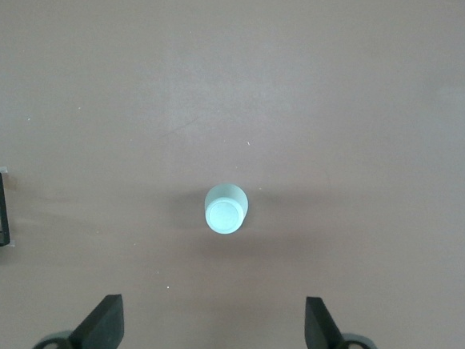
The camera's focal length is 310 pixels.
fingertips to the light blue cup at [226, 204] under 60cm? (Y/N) Y
